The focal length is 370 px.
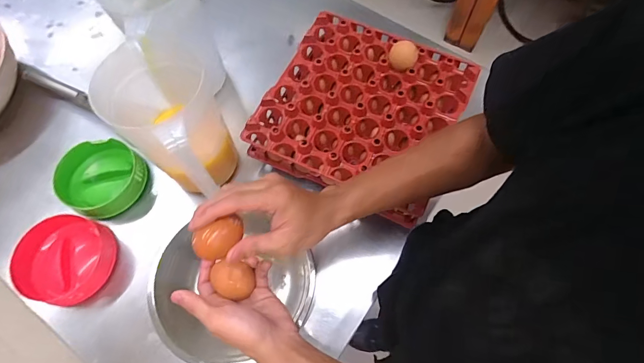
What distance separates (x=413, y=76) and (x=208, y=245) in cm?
41.2

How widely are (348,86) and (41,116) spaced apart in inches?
22.35

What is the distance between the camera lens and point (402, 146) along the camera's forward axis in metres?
0.56

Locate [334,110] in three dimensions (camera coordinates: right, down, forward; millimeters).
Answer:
(20, -112, 577)

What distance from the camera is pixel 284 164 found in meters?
0.57

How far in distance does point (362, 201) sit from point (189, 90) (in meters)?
0.32

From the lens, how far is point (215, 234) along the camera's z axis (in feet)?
1.10

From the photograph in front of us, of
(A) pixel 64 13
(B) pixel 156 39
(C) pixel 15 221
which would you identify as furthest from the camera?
(A) pixel 64 13

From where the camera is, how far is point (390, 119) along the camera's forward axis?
548 mm

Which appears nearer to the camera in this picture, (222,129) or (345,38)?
(222,129)

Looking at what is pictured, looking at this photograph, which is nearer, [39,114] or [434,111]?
[434,111]

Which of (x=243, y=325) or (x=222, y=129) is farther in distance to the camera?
(x=222, y=129)

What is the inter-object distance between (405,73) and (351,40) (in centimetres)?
11.4

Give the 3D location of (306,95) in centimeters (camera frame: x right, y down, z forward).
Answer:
(-2.4, -13.5, 57.6)

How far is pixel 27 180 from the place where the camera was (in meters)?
0.63

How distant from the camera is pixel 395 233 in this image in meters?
0.60

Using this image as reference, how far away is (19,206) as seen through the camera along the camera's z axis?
60.6cm

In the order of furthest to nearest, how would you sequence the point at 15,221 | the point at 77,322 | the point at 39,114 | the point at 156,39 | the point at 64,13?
the point at 64,13, the point at 39,114, the point at 15,221, the point at 77,322, the point at 156,39

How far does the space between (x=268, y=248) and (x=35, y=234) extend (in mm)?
406

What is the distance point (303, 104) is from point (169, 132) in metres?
0.24

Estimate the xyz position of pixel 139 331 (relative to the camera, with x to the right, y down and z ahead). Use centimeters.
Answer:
(-25.8, 21.2, 52.3)

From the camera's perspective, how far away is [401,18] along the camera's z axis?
2.00 metres

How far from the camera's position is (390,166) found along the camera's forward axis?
1.337 feet
